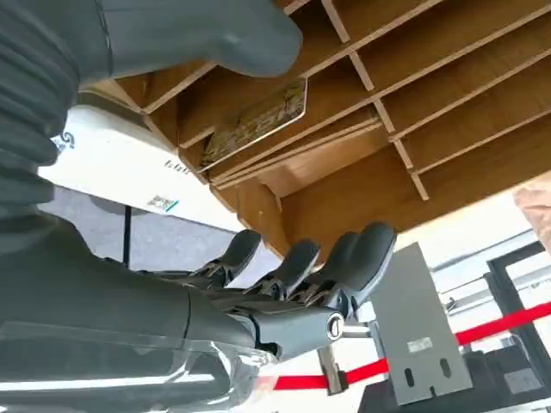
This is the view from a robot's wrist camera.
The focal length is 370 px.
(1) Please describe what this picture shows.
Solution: A dark grey robotic hand is seen close up beside a brown wooden unit divided into compartments, one of which holds a patterned flat item, with a white object, a grey plate and a red band in the surroundings.
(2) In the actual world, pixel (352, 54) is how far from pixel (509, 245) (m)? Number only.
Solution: 3.416
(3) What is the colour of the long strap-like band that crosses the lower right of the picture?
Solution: Red
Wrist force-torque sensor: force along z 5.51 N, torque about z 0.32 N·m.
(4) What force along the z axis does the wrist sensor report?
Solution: 5.51 N
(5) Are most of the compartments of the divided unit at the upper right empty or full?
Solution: Mostly empty
